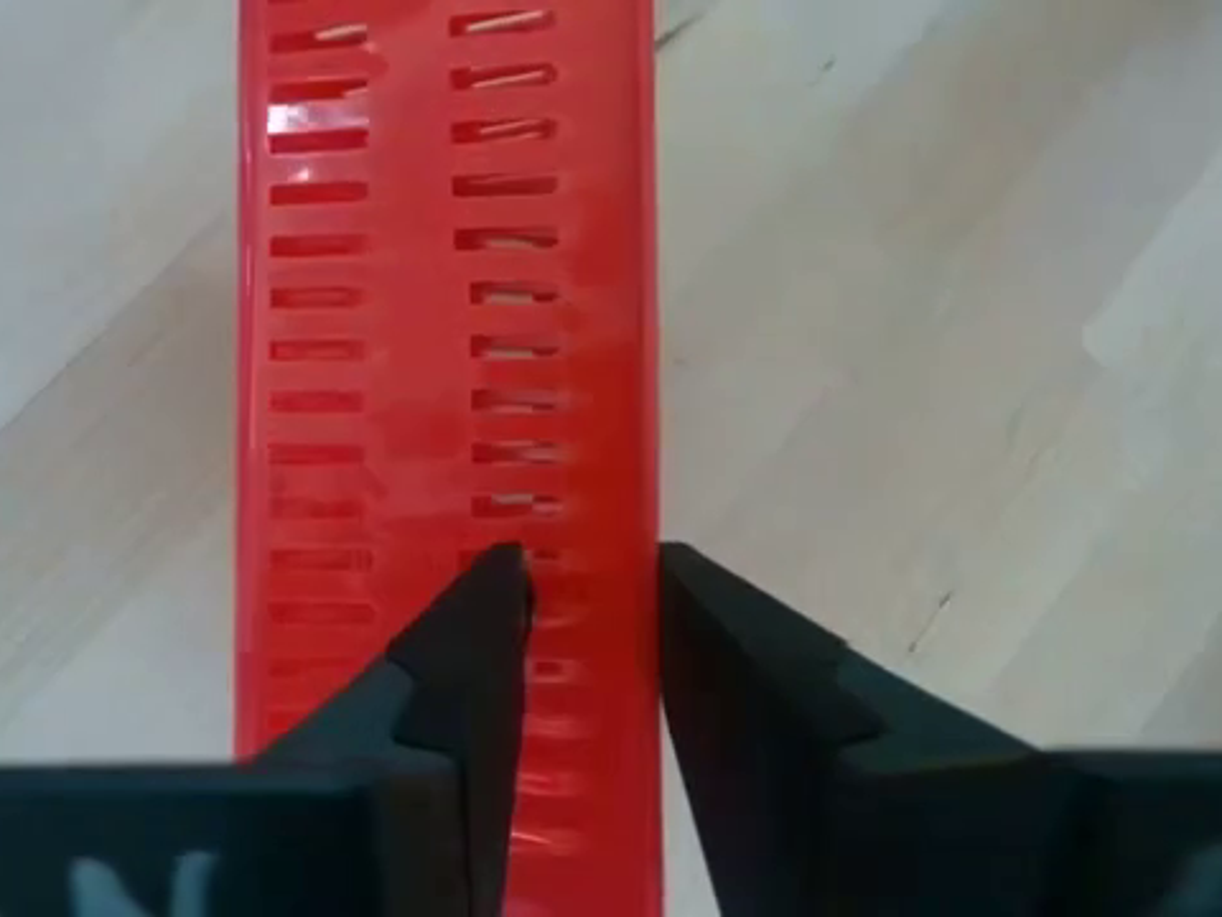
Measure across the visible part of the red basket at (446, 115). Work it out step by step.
Actual span ≈ 5.6 cm
Edge pixels: (243, 460), (653, 456)
Apparent span = √((653 − 243)² + (460 − 456)²) = 410 px
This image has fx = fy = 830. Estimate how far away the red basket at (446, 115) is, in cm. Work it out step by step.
Depth = focal length × actual span / apparent span = 830 × 5.6 / 410 = 11.3 cm
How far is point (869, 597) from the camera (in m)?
0.223
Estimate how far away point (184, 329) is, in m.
0.192
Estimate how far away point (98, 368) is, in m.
0.188
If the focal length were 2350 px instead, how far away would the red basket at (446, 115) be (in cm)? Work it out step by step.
Depth = focal length × actual span / apparent span = 2350 × 5.6 / 410 = 32.1 cm
